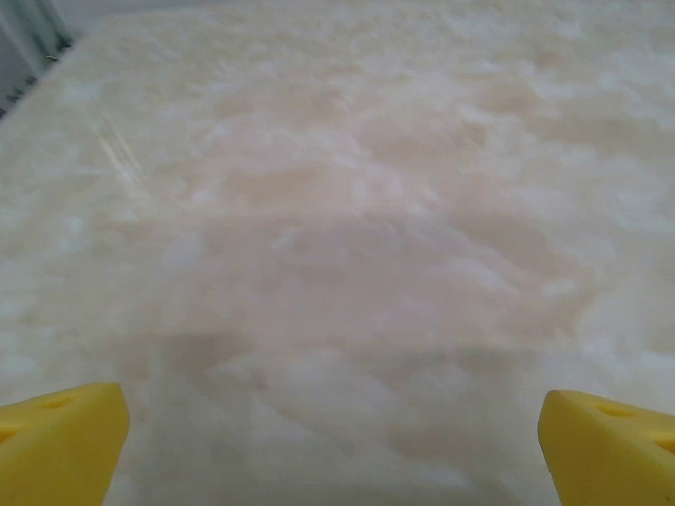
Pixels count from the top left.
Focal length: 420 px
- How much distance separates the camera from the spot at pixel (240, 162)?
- 0.237 meters, roughly.
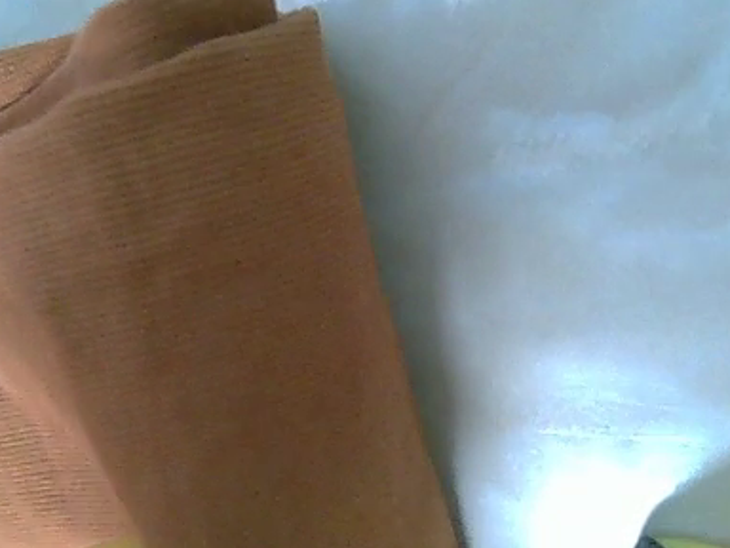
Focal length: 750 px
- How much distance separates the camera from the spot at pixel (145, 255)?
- 0.076 meters, roughly.
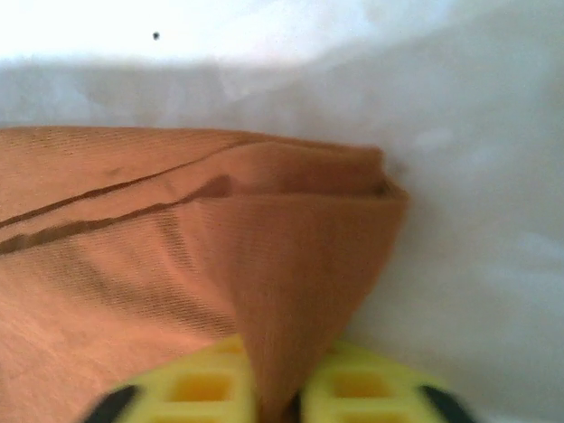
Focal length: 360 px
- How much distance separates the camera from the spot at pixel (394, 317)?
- 0.081 meters, roughly.
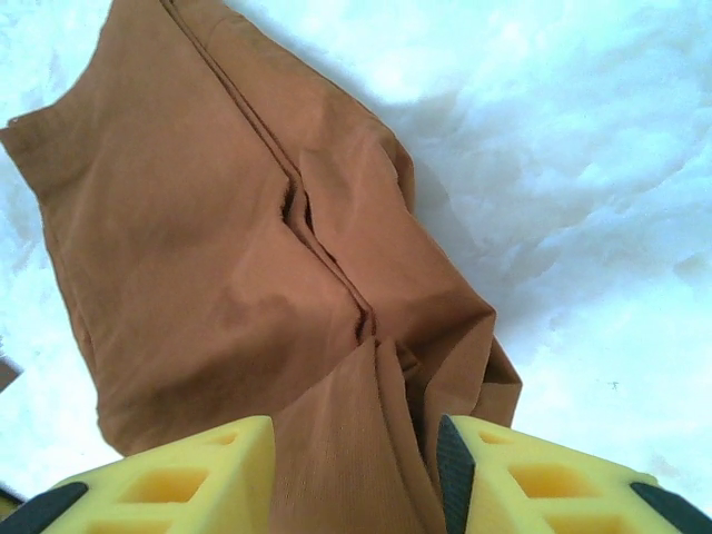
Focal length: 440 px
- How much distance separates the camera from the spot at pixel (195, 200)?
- 0.297 meters, roughly.
